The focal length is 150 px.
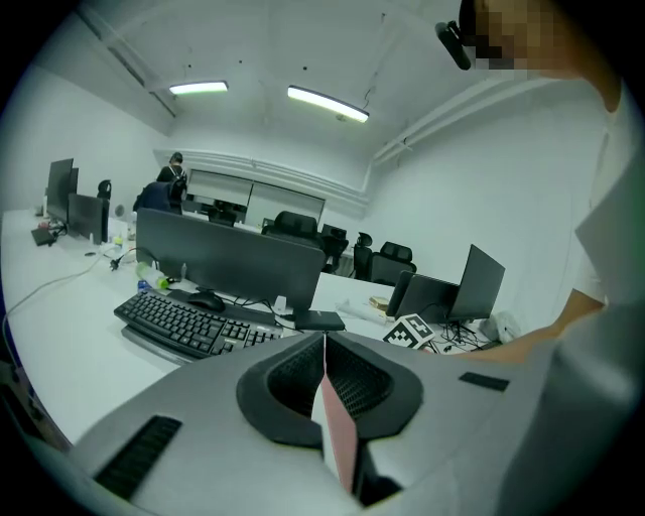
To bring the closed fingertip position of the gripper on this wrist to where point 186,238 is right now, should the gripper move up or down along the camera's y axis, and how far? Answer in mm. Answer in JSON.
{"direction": "up", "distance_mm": 121}

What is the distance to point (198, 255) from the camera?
45.0 cm

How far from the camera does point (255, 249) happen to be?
1.574 feet

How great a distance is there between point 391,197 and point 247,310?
300.8 centimetres

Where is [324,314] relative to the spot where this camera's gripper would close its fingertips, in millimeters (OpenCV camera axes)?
(-6, 164, 446)

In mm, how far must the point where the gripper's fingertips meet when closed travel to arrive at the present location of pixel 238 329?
327

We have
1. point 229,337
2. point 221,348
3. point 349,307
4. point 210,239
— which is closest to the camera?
point 221,348

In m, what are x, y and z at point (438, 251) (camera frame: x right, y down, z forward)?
(1.332, -0.071, 1.518)

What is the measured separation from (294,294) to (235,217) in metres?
2.29

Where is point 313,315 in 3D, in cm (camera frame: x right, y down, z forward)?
(-3.5, 21.2, 53.1)

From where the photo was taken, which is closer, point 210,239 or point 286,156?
point 210,239

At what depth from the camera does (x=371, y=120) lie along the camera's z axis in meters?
2.11

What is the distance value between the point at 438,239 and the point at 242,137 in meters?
4.04

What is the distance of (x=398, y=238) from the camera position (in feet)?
7.43

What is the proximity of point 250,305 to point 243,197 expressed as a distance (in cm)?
352.6

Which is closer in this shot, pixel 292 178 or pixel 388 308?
pixel 388 308

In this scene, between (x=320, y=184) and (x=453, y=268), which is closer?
(x=453, y=268)

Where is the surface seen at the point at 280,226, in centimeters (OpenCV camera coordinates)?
(-34.3, -25.2, 118.3)

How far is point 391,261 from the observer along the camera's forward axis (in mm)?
1593

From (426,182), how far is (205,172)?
15.133 ft

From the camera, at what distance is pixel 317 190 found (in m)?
3.25

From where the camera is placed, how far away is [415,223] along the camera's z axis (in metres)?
1.97

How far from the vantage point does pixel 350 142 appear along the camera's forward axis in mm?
2917

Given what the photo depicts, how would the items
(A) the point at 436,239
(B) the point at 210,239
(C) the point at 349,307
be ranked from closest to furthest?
(B) the point at 210,239 → (C) the point at 349,307 → (A) the point at 436,239

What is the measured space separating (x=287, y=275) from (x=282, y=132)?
3.56m

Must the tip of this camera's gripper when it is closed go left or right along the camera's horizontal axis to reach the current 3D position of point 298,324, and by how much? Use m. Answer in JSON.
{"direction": "left", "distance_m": 0.087}

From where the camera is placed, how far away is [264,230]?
1.18 m
